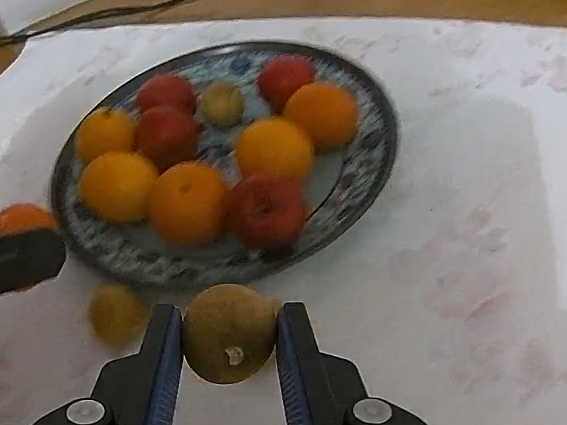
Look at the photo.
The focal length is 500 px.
- in the frame, does the plate located at (344, 183) sit left or right of the brown fruit located at (228, 324)?
- Right
- Hey, can you tell me if the red fruit located at (264, 208) is narrower than 1 centimeter?
- No
- To get to the brown fruit located at (228, 324), what vertical direction in the photo does the red fruit located at (264, 208) need to move in?
- Down
- Relative to where the brown fruit located at (228, 324) is, is the plate located at (344, 183) closer to the lens or farther from it?
- Farther
- The brown fruit located at (228, 324) is the goal: which vertical direction on screen gets the plate located at (344, 183) there?
- Down
- With the red fruit located at (264, 208) as the destination, does the brown fruit located at (228, 324) travel closer to the camera or farther from the camera?
- Farther
